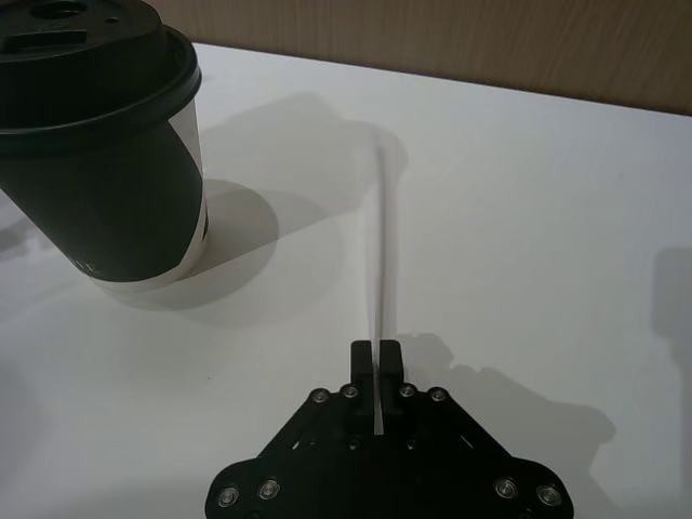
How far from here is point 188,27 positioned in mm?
386

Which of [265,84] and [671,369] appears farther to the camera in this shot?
[265,84]

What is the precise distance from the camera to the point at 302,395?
6.74 inches

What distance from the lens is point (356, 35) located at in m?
0.355

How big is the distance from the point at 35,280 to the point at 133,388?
85 mm

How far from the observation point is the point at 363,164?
278 mm

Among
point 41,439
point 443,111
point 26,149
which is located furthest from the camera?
point 443,111

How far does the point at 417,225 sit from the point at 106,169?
15.7 cm

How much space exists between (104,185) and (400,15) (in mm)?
282

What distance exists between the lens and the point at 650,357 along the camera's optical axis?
18.9 centimetres

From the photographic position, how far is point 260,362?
7.11 inches

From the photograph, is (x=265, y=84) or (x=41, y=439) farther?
(x=265, y=84)

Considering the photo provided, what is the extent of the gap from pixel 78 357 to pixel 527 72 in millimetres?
363

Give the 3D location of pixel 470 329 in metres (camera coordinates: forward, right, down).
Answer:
(0.196, 0.057, 0.032)

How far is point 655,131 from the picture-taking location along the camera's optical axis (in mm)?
320

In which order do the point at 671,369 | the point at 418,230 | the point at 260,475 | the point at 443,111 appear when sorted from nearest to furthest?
1. the point at 260,475
2. the point at 671,369
3. the point at 418,230
4. the point at 443,111

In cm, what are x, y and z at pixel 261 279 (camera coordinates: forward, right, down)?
(21.1, -4.2, 1.0)

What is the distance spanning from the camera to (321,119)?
1.026 ft

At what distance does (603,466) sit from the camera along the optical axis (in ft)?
0.514

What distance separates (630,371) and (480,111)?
0.717 feet

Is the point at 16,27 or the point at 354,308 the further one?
the point at 354,308

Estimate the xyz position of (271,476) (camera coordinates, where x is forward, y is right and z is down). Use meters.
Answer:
(0.104, -0.018, 0.054)

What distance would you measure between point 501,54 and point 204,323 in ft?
1.005
